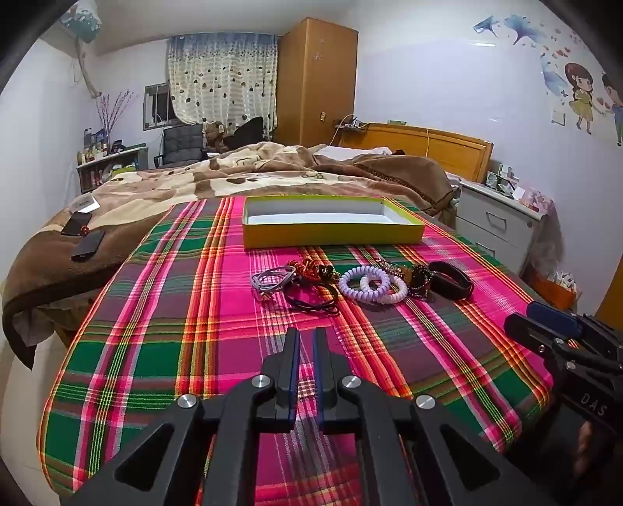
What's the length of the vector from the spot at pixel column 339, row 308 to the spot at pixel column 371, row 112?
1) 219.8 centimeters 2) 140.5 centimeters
1) 219.8 centimeters
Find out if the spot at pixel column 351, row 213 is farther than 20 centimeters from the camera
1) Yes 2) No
1) Yes
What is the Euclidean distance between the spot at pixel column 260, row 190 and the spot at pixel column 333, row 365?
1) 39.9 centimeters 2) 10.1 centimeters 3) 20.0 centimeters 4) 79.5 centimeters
4) 79.5 centimeters
